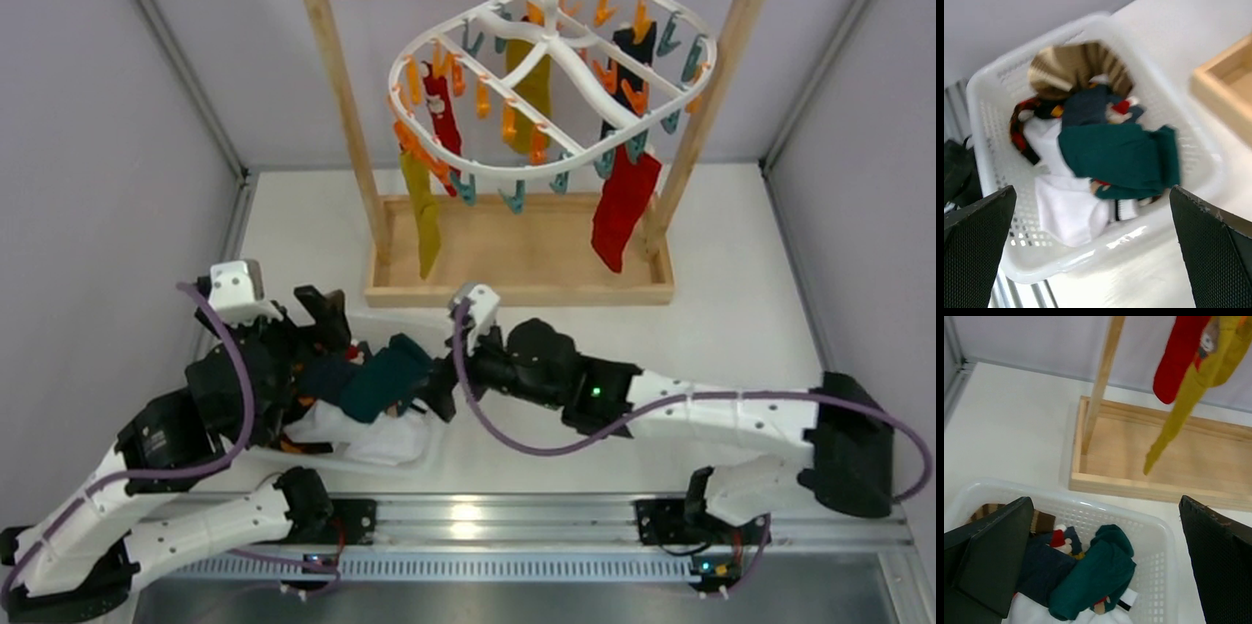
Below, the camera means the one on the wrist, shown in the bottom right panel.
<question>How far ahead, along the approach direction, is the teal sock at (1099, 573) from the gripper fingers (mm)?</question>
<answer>45</answer>
